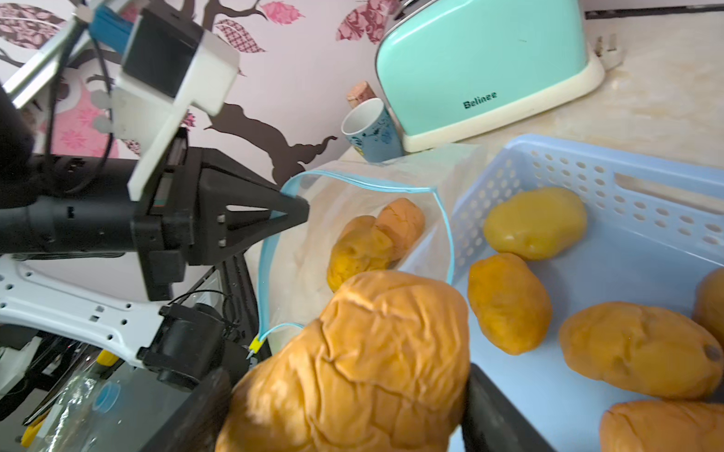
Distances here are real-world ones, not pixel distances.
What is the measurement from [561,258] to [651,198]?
0.085 meters

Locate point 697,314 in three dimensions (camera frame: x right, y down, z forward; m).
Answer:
(0.228, 0.056, 0.229)

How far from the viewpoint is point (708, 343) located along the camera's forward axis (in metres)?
0.200

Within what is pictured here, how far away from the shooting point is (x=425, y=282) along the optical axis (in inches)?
3.65

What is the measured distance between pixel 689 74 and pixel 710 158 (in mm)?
122

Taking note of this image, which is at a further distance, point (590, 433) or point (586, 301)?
point (586, 301)

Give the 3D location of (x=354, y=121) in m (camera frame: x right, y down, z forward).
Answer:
(-0.016, -0.171, 0.532)

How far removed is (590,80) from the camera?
0.399 m

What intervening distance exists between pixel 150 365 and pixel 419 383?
1.269 feet

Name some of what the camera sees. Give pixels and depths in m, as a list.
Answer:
- potato [344, 374]: 0.076 m

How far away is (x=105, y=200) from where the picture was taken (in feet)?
0.579

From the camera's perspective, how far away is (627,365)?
216 millimetres

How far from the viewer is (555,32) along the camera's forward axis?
36.3 centimetres

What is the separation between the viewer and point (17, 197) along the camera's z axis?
155mm

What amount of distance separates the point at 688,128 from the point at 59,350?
58.51 inches

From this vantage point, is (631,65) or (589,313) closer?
(589,313)

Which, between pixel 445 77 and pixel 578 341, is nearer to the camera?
pixel 578 341

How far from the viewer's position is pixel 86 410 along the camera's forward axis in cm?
61.3
